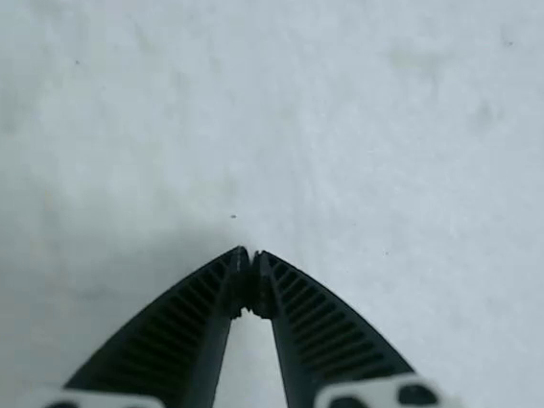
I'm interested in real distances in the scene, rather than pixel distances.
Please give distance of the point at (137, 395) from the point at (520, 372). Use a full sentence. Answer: Going straight from the point at (137, 395) to the point at (520, 372) covers 13.0 cm.
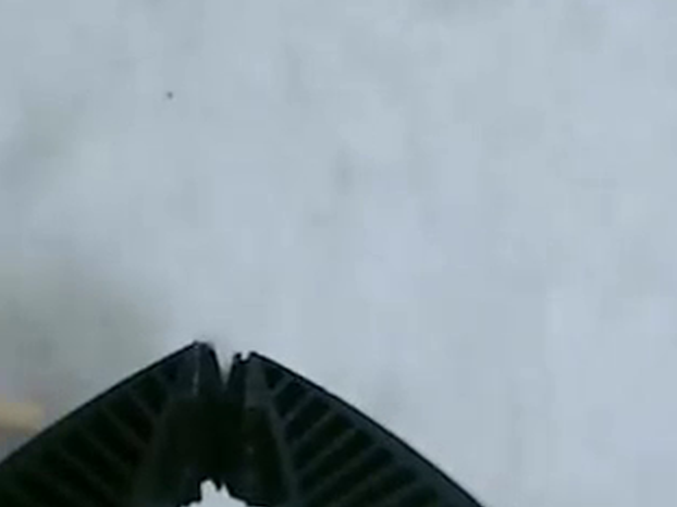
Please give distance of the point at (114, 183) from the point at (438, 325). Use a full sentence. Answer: Going straight from the point at (114, 183) to the point at (438, 325) covers 5.3 cm.
